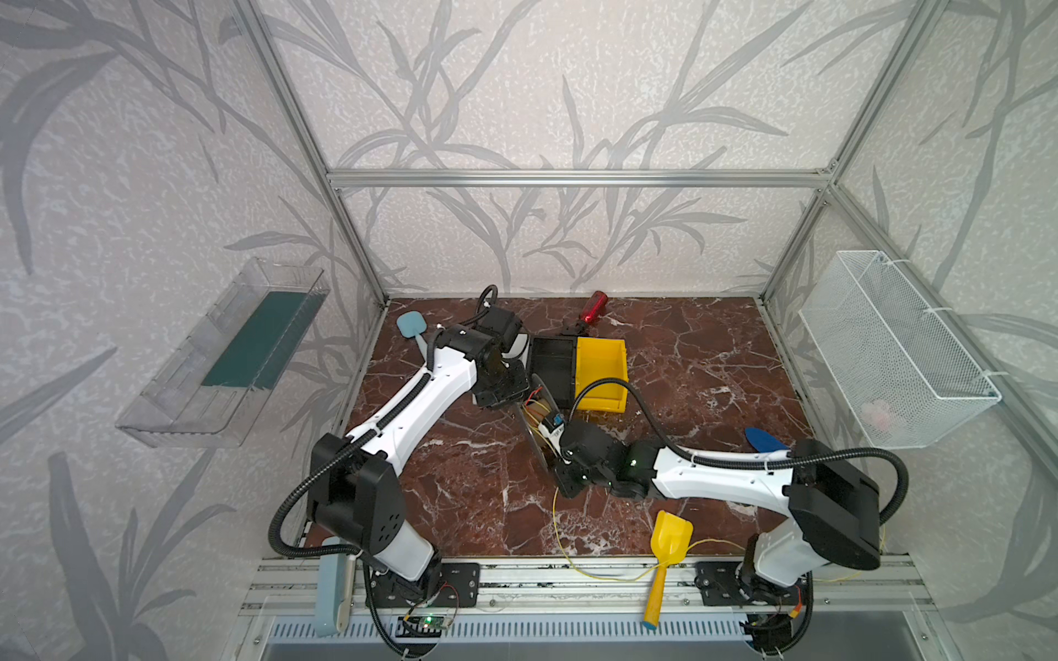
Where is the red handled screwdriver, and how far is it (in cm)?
(597, 304), 116.8 cm
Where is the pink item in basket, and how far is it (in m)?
(878, 412), 0.744 m
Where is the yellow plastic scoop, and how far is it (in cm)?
(671, 533), 80.4 cm
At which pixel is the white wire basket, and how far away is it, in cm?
(909, 371), 63.5 cm
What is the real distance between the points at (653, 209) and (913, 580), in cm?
94.7
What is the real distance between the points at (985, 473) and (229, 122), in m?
1.390
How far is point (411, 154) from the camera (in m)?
0.942
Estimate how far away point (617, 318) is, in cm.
118.9
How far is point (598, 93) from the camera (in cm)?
84.8
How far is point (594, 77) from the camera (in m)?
0.825
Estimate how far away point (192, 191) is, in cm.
63.6
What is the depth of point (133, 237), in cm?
54.7
